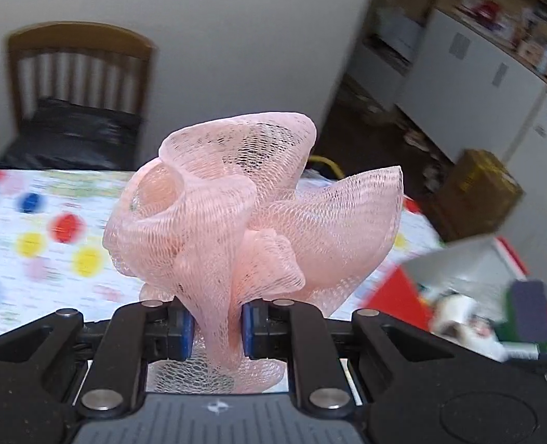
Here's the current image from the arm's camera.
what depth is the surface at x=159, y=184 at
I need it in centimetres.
around 11.6cm
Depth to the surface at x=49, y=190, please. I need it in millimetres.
around 511mm
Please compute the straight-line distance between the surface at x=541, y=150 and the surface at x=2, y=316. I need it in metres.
around 2.302m
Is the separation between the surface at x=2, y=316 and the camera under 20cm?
no
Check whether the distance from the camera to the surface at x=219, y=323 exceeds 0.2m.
no
